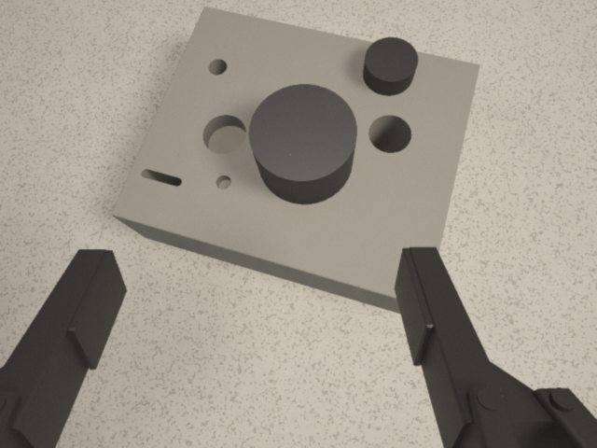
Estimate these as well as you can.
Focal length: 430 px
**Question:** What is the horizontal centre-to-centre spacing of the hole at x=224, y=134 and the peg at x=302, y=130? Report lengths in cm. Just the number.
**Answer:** 4.9

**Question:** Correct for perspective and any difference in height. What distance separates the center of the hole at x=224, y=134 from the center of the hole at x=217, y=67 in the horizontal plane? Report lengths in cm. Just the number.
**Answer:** 4.6

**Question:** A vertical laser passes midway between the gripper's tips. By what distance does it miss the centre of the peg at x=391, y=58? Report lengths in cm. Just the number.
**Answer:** 14.5

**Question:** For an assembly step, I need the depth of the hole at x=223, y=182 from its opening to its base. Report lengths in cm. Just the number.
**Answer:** 0.6

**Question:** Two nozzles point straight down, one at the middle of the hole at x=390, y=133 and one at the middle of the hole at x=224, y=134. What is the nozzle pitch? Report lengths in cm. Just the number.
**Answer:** 9.3

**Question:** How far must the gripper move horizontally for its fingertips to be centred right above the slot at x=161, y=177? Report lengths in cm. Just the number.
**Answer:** 9.8

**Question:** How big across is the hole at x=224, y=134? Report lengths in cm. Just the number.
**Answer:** 2.5

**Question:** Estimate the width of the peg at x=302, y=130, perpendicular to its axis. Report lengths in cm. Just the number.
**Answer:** 5.2

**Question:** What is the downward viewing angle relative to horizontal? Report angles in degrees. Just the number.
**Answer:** 73

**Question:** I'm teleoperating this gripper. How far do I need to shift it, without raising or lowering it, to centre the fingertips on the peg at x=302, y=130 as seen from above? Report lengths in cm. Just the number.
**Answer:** 7.9

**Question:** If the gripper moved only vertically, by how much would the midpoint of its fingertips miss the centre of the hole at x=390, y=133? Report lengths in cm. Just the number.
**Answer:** 11.0

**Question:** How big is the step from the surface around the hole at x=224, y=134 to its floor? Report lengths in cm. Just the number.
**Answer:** 1.2

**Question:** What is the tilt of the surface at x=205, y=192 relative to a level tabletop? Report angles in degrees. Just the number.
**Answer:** 0

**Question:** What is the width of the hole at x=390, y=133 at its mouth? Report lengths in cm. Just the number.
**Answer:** 2.4

